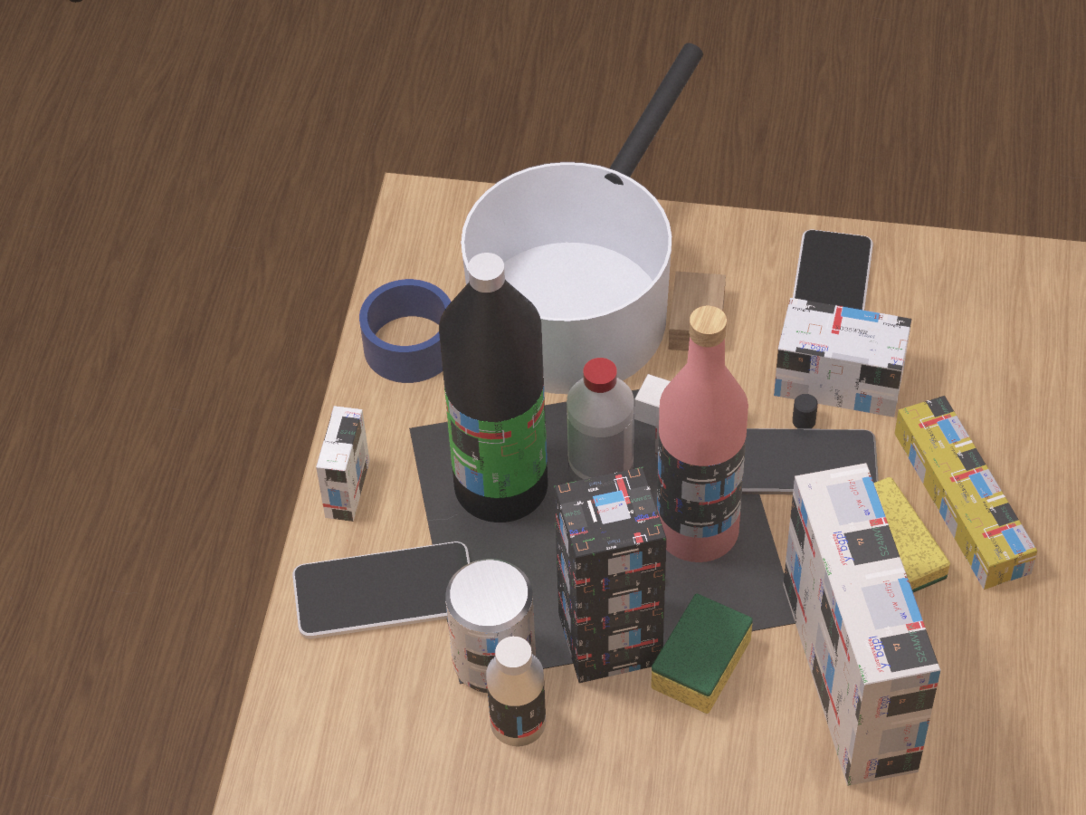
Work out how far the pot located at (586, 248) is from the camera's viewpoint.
231 centimeters
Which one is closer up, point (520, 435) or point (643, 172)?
point (520, 435)
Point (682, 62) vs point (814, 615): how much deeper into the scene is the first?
32 centimeters
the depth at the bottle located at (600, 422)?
205 centimeters
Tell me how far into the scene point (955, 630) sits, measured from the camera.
203 centimeters
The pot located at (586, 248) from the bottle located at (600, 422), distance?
31 centimeters
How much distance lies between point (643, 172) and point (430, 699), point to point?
155 centimeters
